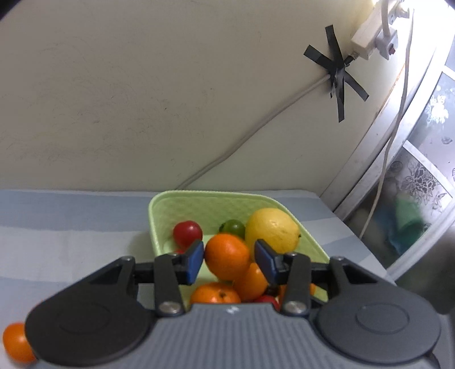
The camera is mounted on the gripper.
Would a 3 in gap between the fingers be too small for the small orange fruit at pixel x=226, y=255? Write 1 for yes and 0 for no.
0
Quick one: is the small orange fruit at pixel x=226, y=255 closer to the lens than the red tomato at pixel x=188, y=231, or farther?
closer
